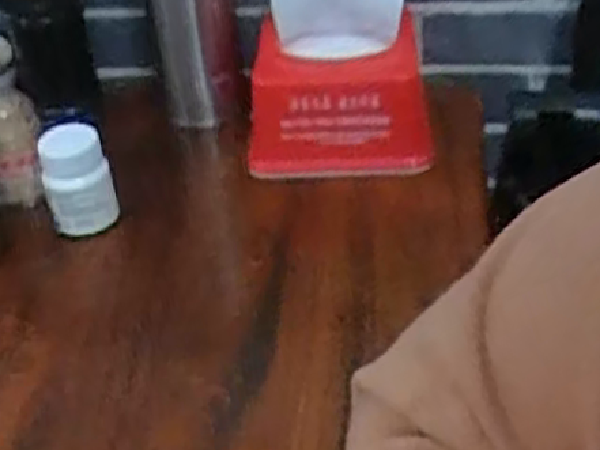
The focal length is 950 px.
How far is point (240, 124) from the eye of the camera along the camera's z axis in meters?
0.710

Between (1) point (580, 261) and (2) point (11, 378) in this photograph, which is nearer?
(1) point (580, 261)

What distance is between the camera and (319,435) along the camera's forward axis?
1.531 feet

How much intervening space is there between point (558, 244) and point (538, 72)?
16.68 inches

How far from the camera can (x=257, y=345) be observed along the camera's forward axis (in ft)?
1.776

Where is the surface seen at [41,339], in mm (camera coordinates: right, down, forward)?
(-146, 65, 545)

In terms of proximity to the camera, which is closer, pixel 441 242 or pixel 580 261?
pixel 580 261

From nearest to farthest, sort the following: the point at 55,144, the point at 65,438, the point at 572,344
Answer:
the point at 572,344, the point at 65,438, the point at 55,144

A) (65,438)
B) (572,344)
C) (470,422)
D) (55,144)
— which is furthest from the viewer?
(55,144)

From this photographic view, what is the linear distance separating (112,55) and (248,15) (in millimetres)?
112

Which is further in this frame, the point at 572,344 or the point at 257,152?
the point at 257,152

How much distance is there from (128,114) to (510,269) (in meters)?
0.533

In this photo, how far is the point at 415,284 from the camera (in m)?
0.577

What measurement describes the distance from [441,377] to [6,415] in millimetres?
257

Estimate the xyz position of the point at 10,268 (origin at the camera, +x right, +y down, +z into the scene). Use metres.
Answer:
(-0.181, 0.027, 0.604)

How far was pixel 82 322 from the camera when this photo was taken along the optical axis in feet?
1.825

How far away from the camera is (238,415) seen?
1.608 ft

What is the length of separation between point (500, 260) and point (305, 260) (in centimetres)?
25.2

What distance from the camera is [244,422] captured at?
487 millimetres

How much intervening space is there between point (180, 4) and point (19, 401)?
12.87 inches

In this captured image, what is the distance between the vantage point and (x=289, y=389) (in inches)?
19.78

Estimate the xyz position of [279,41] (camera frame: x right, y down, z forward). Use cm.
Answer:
(-1.4, -12.5, 64.9)

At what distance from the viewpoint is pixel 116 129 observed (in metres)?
0.822
